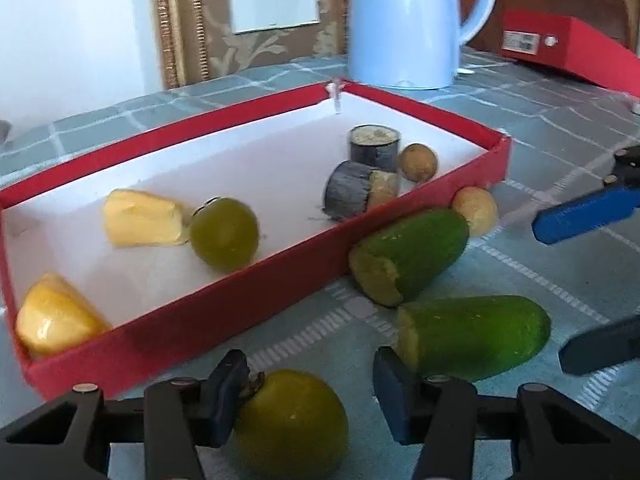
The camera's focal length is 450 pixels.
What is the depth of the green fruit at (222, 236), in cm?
21.5
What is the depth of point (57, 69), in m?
0.589
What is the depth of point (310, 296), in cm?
20.9
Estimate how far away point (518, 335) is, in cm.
14.9
